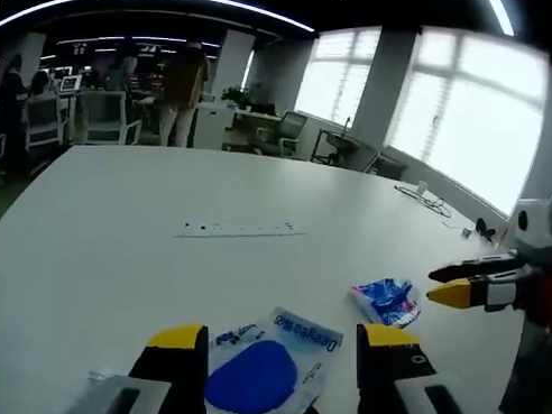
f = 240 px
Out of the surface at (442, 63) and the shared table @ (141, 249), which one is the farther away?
the surface at (442, 63)
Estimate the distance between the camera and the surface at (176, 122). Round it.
2.5 m
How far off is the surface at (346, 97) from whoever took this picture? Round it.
3.3 m
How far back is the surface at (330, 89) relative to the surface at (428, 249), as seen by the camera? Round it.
2.9 m
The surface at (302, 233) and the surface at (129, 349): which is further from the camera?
the surface at (302, 233)
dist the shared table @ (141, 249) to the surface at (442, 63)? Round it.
3.1 m
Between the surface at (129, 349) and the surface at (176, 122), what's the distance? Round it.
2.7 m
